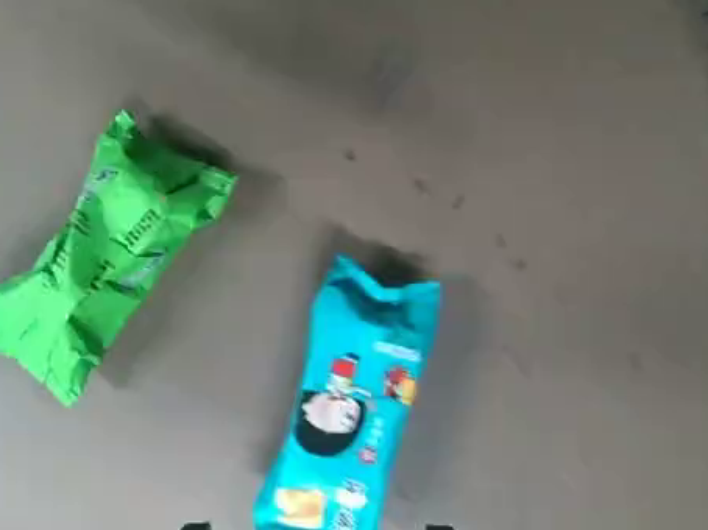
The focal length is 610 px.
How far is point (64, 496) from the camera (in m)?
0.282
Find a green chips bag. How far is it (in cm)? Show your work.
Pixel: (97, 295)
Edge pixels: (18, 362), (178, 150)
Span in pixels = sqrt((178 - 18)^2 + (362 - 150)^2) = 266 px
Real span ≈ 11.3 cm
Depth = focal length * real span / span in pixels = 610 * 11.3 / 266 = 25.9 cm
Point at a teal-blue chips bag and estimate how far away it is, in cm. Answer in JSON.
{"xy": [345, 413], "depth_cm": 25.4}
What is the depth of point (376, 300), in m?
0.263
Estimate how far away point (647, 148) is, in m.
0.292
